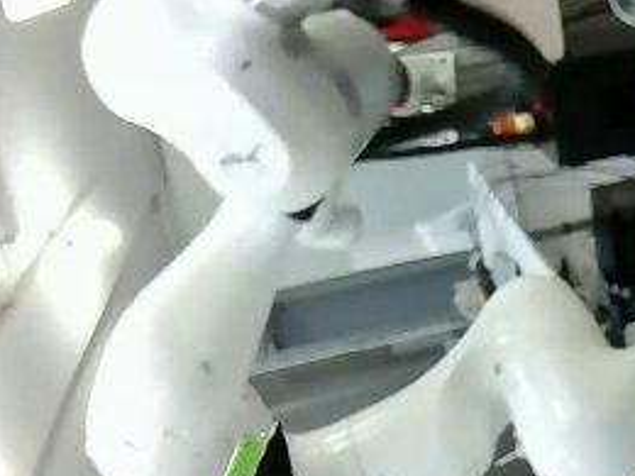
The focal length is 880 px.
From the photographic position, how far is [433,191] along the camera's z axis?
2.932 m

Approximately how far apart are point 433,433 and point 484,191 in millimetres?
2044

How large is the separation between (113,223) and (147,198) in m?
0.782

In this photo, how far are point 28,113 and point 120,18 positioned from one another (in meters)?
3.592

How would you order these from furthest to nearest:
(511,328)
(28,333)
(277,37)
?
(28,333) → (511,328) → (277,37)

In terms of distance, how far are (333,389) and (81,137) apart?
1.970 meters

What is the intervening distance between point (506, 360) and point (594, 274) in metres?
2.408

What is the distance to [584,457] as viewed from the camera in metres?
0.684

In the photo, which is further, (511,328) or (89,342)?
(89,342)

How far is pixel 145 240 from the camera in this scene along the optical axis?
5310mm

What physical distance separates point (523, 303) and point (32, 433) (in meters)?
2.746

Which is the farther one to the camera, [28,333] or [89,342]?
[89,342]

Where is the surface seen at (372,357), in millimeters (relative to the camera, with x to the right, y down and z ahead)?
(321, 719, 5382)

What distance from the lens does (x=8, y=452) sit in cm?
292.2

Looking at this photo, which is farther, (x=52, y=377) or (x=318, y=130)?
(x=52, y=377)

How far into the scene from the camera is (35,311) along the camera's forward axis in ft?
11.335

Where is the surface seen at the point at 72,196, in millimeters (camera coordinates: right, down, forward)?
(-1180, -190, 4207)

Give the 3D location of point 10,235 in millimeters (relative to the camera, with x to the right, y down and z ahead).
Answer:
(-1161, -4, 3273)

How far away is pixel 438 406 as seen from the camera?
2.542 feet

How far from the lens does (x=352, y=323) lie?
555.2 centimetres

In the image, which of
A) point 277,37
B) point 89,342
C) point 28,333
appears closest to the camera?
point 277,37

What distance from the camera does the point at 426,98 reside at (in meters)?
2.092

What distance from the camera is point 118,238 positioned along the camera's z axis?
181.71 inches
